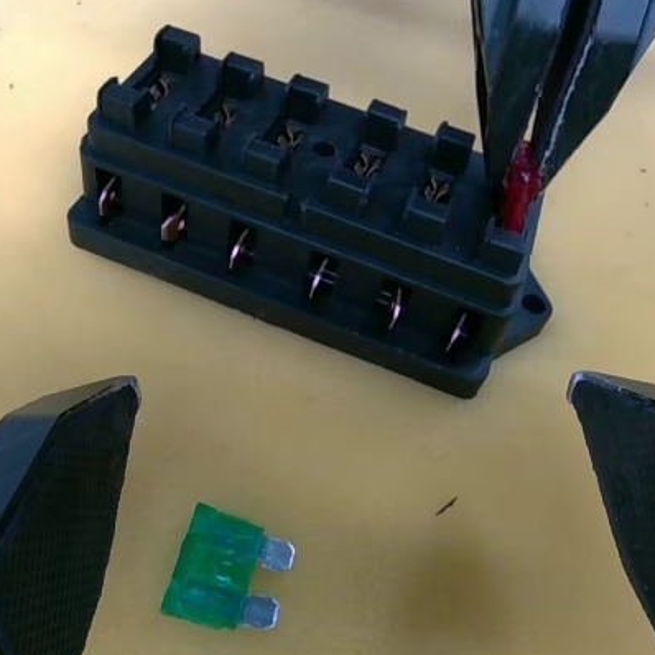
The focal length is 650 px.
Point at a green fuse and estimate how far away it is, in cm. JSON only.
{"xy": [219, 566], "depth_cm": 10.6}
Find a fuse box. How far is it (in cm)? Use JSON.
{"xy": [301, 244], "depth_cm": 13.0}
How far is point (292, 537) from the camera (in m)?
0.11
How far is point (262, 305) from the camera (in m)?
0.14
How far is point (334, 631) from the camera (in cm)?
10.5
